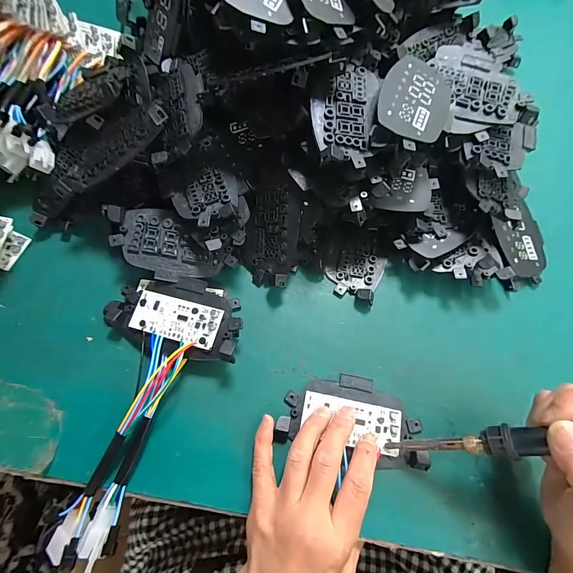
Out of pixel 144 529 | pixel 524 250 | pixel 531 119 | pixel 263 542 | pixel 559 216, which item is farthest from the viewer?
pixel 559 216

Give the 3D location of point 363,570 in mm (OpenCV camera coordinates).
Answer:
(88, 324, 360)

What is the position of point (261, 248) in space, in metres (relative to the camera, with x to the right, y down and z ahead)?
(-0.024, -0.038, 0.313)

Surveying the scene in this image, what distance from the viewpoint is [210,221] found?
11.17 inches

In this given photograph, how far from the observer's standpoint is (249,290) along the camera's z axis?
0.32 meters

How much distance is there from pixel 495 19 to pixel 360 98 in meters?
0.44

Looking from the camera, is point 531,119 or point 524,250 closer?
point 531,119

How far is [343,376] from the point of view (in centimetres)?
28.3

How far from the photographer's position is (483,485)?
25.3 centimetres

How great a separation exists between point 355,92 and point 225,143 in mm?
135

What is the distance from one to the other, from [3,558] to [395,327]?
1100 millimetres

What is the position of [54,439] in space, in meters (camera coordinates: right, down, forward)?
(-0.191, 0.126, 0.261)

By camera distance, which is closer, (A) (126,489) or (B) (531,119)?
(A) (126,489)

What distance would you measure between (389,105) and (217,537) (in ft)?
1.55

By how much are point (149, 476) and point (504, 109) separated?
1.458 feet

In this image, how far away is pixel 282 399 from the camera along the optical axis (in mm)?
275

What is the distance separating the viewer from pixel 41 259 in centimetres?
32.0

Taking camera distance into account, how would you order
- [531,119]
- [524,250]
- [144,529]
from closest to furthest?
[531,119]
[524,250]
[144,529]

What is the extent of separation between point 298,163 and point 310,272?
0.10 metres

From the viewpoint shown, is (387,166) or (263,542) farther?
(387,166)

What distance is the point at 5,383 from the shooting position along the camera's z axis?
0.28 meters

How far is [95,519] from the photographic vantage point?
23.3cm

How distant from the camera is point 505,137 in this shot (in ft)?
0.98
